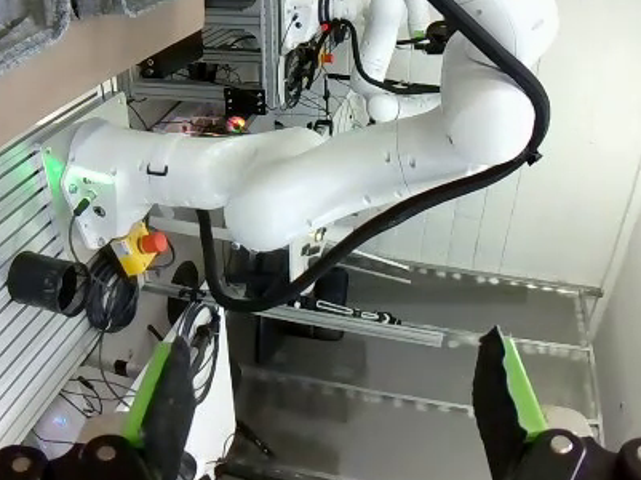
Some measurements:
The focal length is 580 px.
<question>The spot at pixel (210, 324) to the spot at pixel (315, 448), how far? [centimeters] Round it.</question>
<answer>204 cm</answer>
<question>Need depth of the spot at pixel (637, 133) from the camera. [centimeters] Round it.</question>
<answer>332 cm</answer>
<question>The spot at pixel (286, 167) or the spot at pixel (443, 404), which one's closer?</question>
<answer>the spot at pixel (286, 167)</answer>
